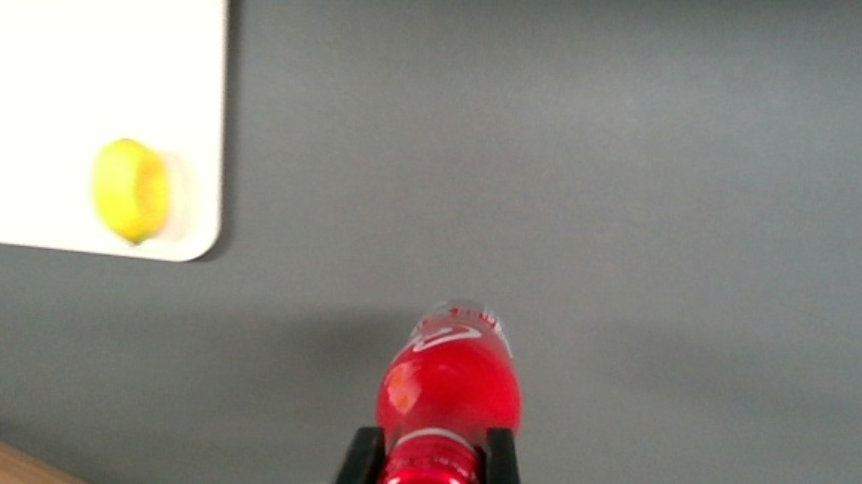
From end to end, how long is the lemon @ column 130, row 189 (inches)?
3.2
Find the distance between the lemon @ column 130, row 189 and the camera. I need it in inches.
17.6
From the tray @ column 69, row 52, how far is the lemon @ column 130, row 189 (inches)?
5.6
